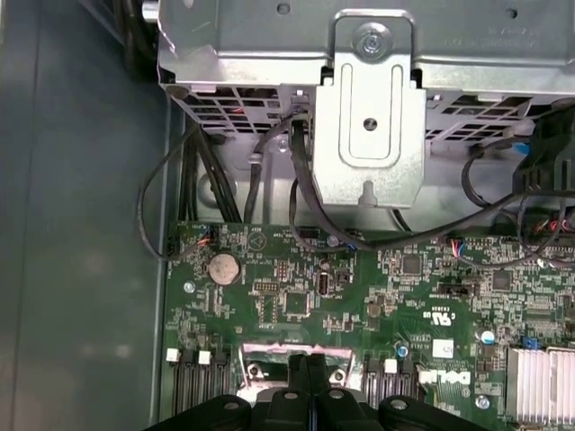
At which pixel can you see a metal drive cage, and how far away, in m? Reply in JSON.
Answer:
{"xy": [368, 108], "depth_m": 0.158}

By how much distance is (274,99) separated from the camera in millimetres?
183

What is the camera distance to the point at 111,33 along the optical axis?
16.9 cm

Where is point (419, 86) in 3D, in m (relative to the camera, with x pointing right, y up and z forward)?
(0.060, 0.059, 0.162)

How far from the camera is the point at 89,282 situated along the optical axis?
6.30 inches

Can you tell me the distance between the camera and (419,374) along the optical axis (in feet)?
0.703

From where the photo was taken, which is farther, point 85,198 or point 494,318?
point 494,318

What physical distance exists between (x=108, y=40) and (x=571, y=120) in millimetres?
217

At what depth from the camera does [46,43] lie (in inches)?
5.08

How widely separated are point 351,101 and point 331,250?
0.347 ft

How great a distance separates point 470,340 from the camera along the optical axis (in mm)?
231

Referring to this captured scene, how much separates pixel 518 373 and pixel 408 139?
0.173 metres

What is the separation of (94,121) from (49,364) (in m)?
0.103

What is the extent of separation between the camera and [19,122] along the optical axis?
0.118 metres

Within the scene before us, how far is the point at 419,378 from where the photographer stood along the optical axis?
21.4 centimetres

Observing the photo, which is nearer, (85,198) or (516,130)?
(85,198)

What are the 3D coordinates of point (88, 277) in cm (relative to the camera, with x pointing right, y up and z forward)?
(-9.0, -2.8, 15.9)

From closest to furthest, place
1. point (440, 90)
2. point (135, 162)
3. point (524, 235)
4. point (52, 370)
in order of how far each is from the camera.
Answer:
point (52, 370) < point (440, 90) < point (135, 162) < point (524, 235)
